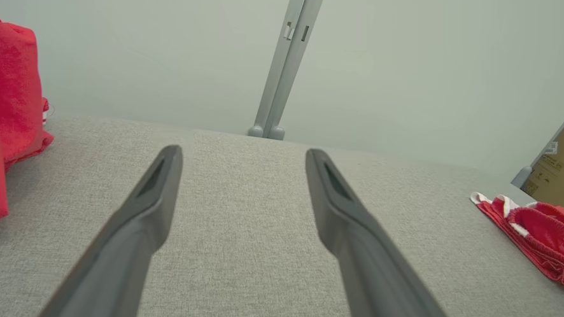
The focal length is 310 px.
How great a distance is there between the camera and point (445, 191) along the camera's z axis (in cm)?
46.8

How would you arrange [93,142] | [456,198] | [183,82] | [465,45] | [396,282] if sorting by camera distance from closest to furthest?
[396,282], [93,142], [456,198], [183,82], [465,45]

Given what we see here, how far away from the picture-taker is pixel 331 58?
706mm

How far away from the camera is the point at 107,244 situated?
0.222 ft

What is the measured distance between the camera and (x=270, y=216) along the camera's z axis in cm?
29.8

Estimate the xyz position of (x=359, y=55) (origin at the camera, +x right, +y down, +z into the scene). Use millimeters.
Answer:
(173, -233, 721)

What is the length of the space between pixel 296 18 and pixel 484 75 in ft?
1.73

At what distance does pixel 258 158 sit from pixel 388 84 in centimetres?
53.3

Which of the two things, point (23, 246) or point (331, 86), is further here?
point (331, 86)

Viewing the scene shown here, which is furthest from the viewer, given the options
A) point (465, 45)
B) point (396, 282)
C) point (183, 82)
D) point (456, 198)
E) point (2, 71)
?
point (465, 45)

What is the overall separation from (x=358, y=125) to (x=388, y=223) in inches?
20.56

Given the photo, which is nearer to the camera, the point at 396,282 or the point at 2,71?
the point at 396,282

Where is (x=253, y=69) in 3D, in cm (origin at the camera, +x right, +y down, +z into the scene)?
(-6.1, -18.9, 64.7)

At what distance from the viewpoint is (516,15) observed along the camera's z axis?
0.76 meters

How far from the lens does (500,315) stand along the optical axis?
0.29 metres

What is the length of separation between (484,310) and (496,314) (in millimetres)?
12

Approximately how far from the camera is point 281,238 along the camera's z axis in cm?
27.9

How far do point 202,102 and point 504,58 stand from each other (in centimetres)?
74.9

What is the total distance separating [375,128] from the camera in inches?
33.81

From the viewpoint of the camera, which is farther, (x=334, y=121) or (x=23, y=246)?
(x=334, y=121)

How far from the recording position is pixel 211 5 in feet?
1.74

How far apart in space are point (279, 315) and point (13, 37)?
272 millimetres

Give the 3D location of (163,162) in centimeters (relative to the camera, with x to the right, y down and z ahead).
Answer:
(-3.8, 0.2, 9.6)
